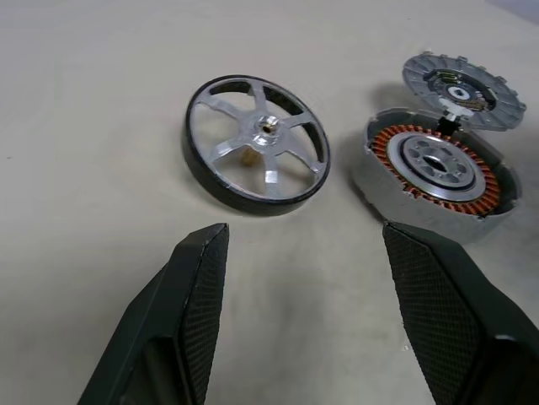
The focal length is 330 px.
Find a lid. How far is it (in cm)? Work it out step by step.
Position in the image: (459, 88)
Opposite edges: (406, 61), (520, 121)
Apparent size = sqrt((520 - 406)^2 + (121 - 61)^2) = 129 px
Real size ≈ 8.7 cm
Depth = focal length * real size / apparent size = 330 * 8.7 / 129 = 22.3 cm
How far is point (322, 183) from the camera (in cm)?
17.3
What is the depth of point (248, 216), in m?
0.164
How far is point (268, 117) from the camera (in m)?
0.170
